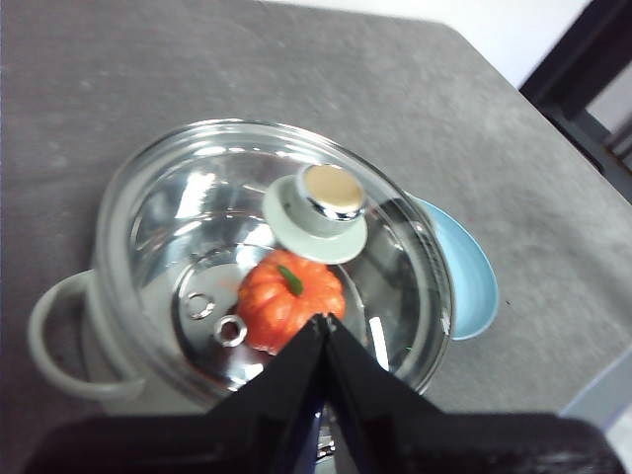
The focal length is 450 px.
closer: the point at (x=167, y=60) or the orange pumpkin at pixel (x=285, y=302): the orange pumpkin at pixel (x=285, y=302)
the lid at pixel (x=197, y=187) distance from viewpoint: 342 millimeters
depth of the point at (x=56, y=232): 392 millimeters
